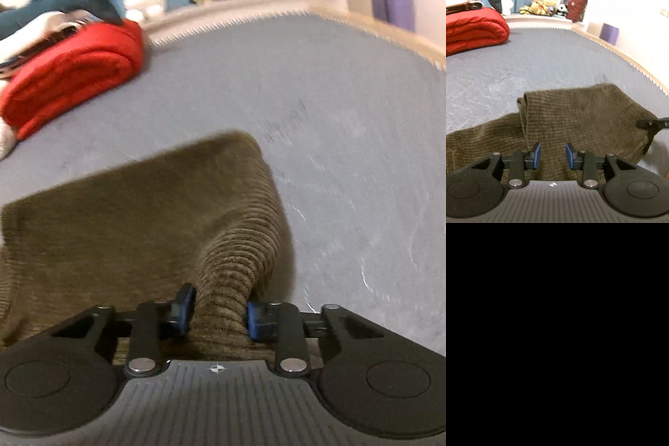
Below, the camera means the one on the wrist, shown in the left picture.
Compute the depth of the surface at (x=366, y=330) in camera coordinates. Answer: It's about 6.8 cm away.
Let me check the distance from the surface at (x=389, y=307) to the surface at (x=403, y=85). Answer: The distance is about 43.9 cm.
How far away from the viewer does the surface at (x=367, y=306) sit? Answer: Depth: 17.2 cm.
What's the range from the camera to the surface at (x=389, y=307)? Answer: Around 16.5 cm.
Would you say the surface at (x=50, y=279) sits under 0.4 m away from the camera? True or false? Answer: true
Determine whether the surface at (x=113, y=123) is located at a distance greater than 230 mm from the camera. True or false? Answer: true
